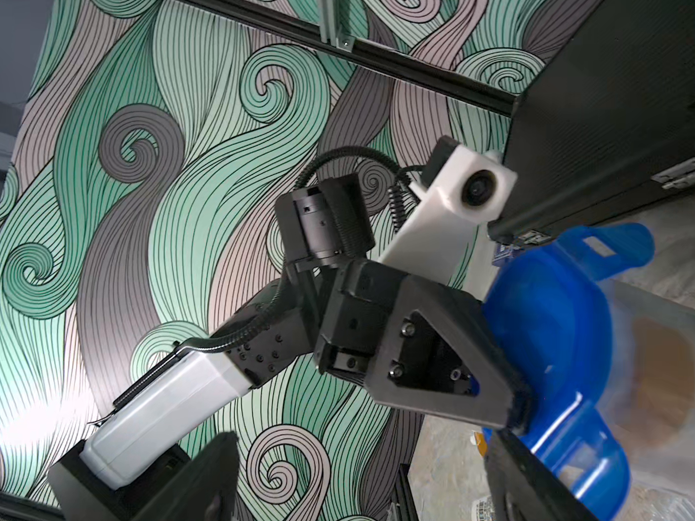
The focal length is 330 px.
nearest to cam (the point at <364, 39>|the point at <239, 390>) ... point at <239, 390>
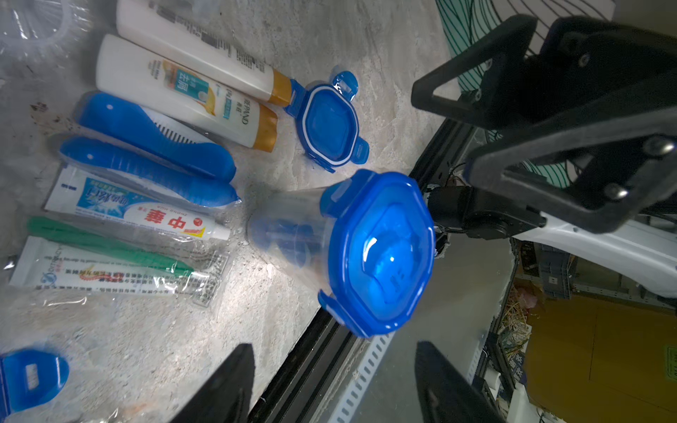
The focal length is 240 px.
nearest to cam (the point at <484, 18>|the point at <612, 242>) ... point at <612, 242>
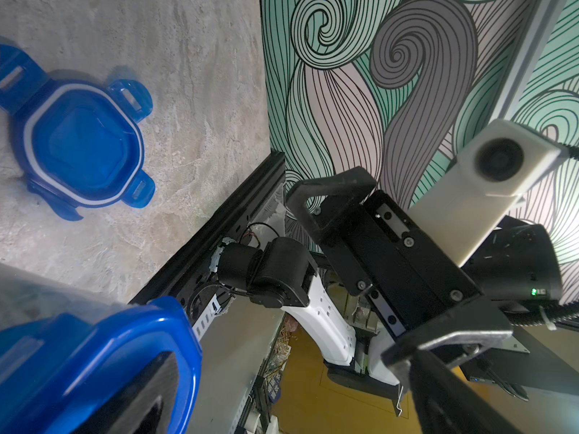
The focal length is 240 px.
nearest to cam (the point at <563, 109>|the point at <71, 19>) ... point at <71, 19>
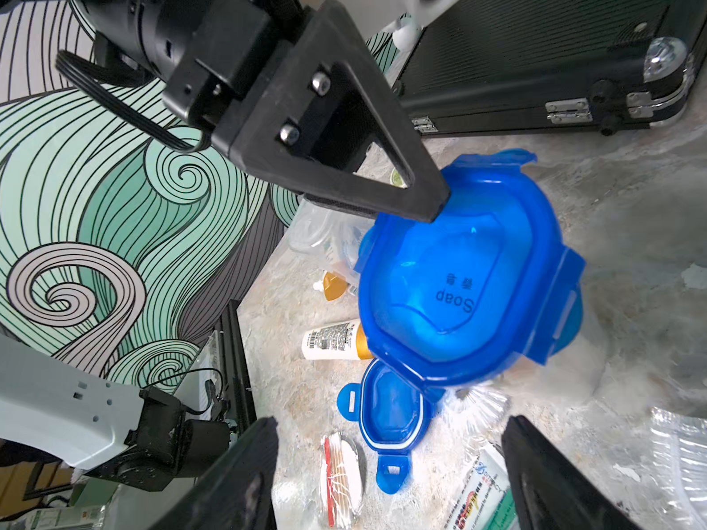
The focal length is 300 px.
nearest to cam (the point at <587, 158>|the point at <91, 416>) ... point at <587, 158>
